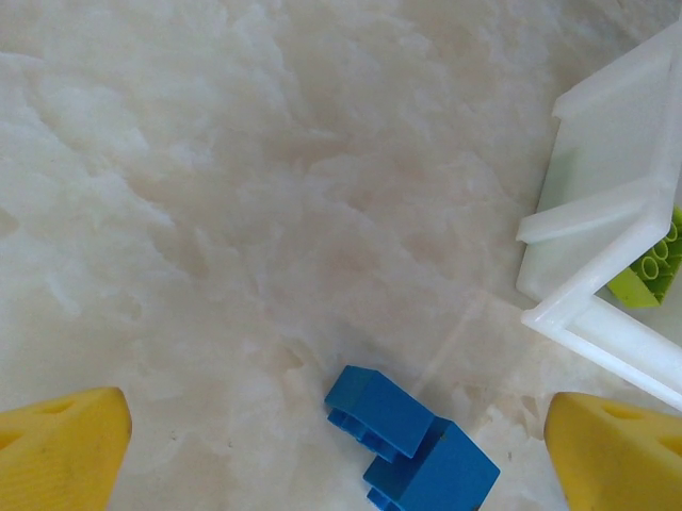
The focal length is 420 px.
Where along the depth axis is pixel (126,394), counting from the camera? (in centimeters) 15.7
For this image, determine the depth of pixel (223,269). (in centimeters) 17.8
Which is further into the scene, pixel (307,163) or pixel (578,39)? pixel (578,39)
